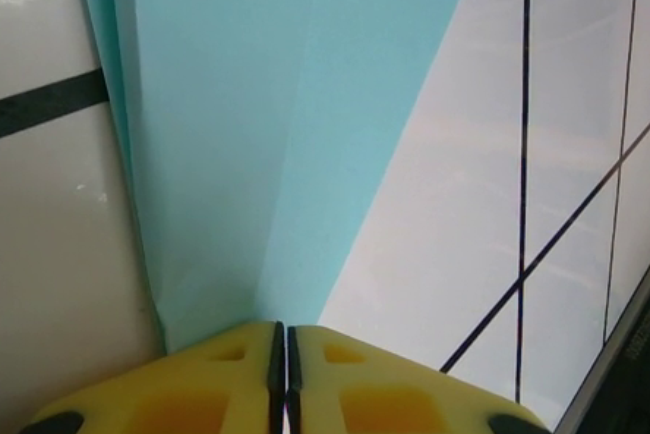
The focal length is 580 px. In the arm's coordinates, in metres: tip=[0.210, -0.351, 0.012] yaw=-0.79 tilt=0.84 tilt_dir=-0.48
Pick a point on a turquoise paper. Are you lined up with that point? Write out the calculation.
Turquoise paper: at (294, 49)
Spot straight below the gripper: (261, 338)
Gap right in the image ≈ 0.007 m
Gap up in the image ≈ 0.048 m
Image right, in the arm's axes = (cos(yaw), sin(yaw)) = (cos(-0.79), sin(-0.79)) = (0.704, -0.710)
Image up, in the arm's axes = (-sin(yaw), cos(yaw)) = (0.710, 0.704)
Move = gap right · image right + gap up · image up = 0.007 · (0.704, -0.710) + 0.048 · (0.710, 0.704) = (0.039, 0.029) m
Target = tip + move = (0.210, -0.351) + (0.039, 0.029) = (0.249, -0.322) m
Length of the move = √(0.039² + 0.029²) = 0.049 m
Lined up (within 0.02 m)? 0.049 ≥ 0.02, so no
